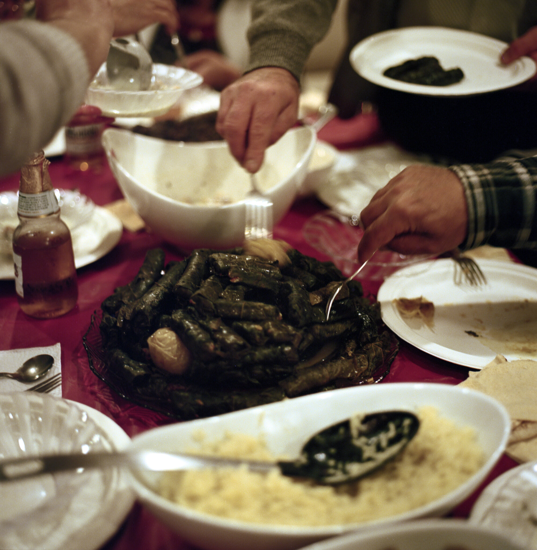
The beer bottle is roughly 70 mm across.
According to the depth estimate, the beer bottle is 814 mm from the camera.
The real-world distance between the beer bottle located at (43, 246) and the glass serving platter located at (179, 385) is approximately 251 mm.
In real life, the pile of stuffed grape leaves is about 314 mm long.
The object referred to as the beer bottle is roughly 196 mm long.
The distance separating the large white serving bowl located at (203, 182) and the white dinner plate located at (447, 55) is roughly 434 mm.
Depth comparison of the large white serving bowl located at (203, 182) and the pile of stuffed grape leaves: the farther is the large white serving bowl.
